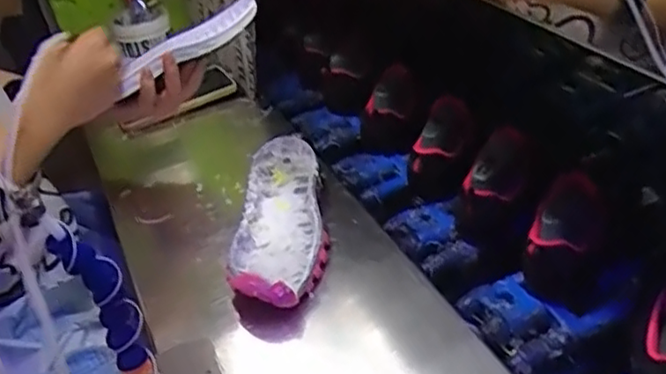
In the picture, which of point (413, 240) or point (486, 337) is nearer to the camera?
point (486, 337)

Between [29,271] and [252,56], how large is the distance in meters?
0.42

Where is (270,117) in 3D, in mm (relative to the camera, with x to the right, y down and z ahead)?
(-87, -98, 949)

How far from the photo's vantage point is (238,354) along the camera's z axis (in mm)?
617

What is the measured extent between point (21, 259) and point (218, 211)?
222 mm

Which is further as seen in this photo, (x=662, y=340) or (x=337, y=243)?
(x=337, y=243)

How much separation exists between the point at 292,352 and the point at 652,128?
594mm

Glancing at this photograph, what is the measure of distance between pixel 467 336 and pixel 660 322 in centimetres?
14.7

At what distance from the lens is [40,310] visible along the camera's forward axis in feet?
2.53

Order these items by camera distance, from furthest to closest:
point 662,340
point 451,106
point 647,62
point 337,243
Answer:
point 647,62 > point 451,106 > point 337,243 > point 662,340

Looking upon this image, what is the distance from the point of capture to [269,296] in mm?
584

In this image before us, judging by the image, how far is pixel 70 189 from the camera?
103.2 cm

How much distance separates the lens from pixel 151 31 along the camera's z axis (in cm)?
111.7

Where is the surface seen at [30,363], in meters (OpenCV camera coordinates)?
(-0.321, 0.188, 0.717)

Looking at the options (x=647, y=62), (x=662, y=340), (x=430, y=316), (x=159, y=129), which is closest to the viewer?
(x=662, y=340)

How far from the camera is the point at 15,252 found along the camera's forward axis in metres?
0.74

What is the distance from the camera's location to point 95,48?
68.0 cm

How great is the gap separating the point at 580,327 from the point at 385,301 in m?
0.18

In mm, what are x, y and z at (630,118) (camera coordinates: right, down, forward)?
(402, -93, 917)

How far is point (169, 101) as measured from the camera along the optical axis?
2.654ft

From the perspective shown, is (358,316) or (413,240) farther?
(413,240)

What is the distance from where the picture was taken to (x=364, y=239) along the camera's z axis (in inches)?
26.50

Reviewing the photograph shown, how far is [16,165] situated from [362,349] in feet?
1.23
